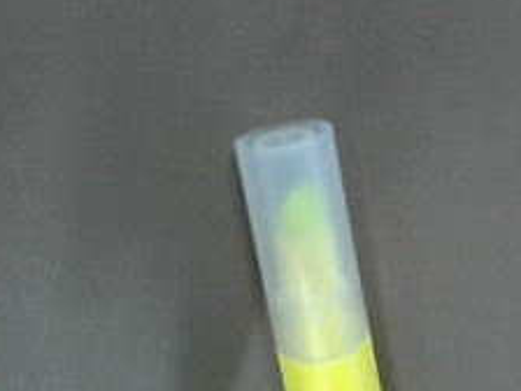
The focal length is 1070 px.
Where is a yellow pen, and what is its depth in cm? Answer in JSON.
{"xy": [287, 161], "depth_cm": 16.7}
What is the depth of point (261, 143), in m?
0.171
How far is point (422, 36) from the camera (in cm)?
17.5
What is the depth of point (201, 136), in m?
0.176
